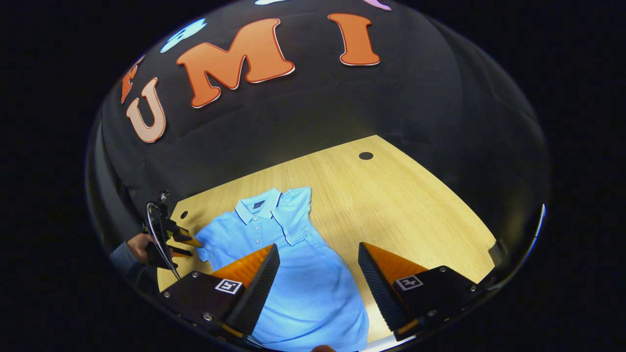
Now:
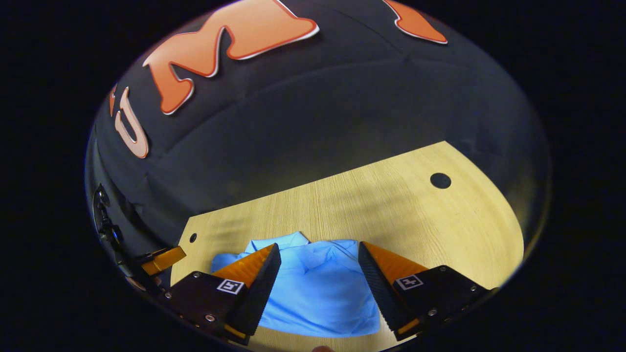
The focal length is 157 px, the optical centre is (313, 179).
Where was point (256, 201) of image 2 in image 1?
[240, 179]
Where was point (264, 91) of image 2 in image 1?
[261, 103]
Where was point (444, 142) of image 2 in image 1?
[375, 135]
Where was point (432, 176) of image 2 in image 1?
[361, 154]
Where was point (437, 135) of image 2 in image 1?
[368, 131]
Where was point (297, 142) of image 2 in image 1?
[274, 134]
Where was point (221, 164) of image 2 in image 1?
[222, 147]
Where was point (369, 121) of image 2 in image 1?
[317, 122]
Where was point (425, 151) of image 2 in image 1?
[359, 142]
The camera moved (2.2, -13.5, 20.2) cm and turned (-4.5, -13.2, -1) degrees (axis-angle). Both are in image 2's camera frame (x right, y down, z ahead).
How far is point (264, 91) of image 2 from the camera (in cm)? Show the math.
Match in image 1: (261, 103)
Lens distortion: too large to triangulate
Depth: about 21.9 cm
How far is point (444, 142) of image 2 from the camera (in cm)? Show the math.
Match in image 1: (375, 135)
Lens distortion: too large to triangulate
Depth: about 35.2 cm
